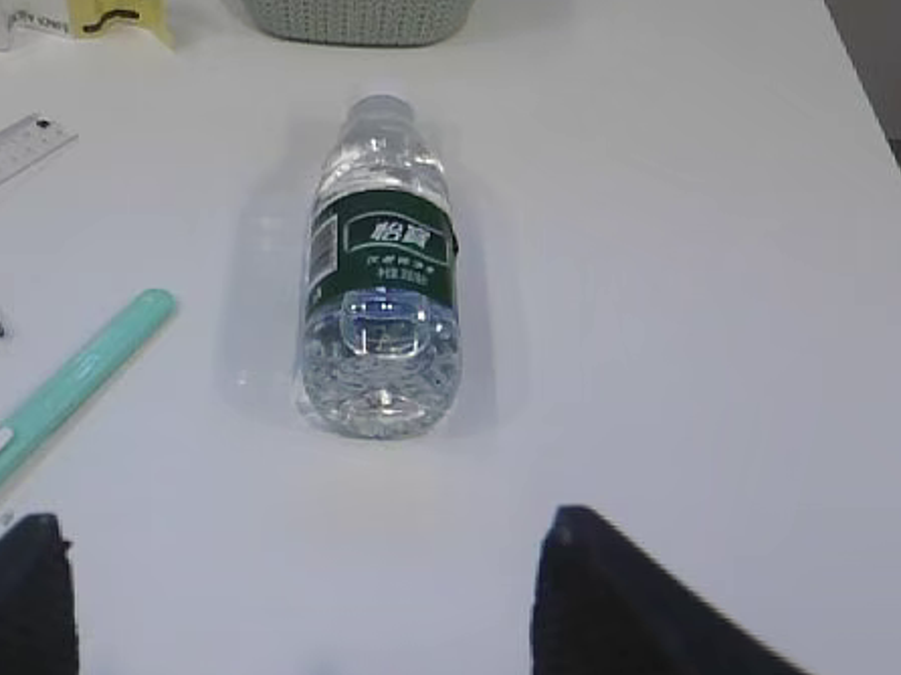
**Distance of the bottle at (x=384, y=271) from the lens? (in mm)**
About 367 mm.

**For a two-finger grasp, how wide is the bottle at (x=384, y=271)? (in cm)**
5.9 cm, roughly.

